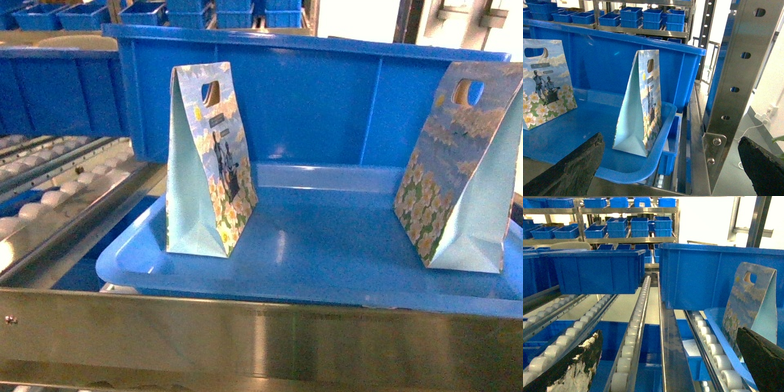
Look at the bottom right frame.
**Question:** 32 centimetres forward along the gripper axis — would that still leave it short of the conveyor at (633, 330)?
(A) Yes
(B) No
**Answer:** B

**Question:** My fingers vs the conveyor at (633, 330): how far apart, left to right?
(A) 7 centimetres left
(B) 7 centimetres right
**Answer:** A

